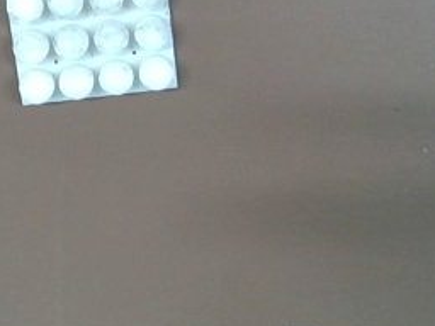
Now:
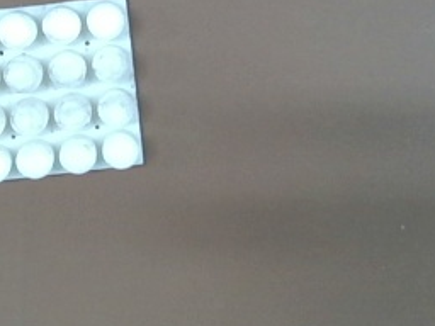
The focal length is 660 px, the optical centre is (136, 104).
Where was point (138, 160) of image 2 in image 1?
[172, 83]
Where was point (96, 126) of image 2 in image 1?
[133, 51]
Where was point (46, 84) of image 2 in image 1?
[87, 10]
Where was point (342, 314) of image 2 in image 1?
[366, 233]
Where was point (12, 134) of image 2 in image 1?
[55, 59]
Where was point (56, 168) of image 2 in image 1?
[96, 91]
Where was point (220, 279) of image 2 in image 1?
[249, 197]
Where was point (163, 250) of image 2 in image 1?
[196, 169]
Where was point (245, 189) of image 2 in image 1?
[273, 111]
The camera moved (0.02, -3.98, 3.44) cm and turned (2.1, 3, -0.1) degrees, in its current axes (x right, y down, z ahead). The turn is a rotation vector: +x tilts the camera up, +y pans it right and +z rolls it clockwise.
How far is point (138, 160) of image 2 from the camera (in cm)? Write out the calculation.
In image 1: (172, 83)
Lens distortion: small
Without the rotation = (172, 83) rotated by (-2.1, -3, 0.1) degrees = (137, 107)
Parallax in y = 107 - 160 = -53 px
Pixels from centre = 107 - 104 = 3 px
Depth = (focal length * move down - pixels from centre * move ahead) / parallax = (660 * (-3.98) - 3 * 3.44) / (-53) = (-2626.8 - 10.32) / (-53) = -2637.12 / (-53) = 49.8 cm
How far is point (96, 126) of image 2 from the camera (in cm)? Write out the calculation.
In image 1: (133, 51)
Lens distortion: small
Without the rotation = (133, 51) rotated by (-2.1, -3, 0.1) degrees = (99, 75)
Parallax in y = 75 - 126 = -51 px
Pixels from centre = 75 - 104 = -29 px
Depth = (focal length * move down - pixels from centre * move ahead) / parallax = (660 * (-3.98) - (-29) * 3.44) / (-51) = (-2626.8 - (-99.76)) / (-51) = -2527.04 / (-51) = 49.5 cm
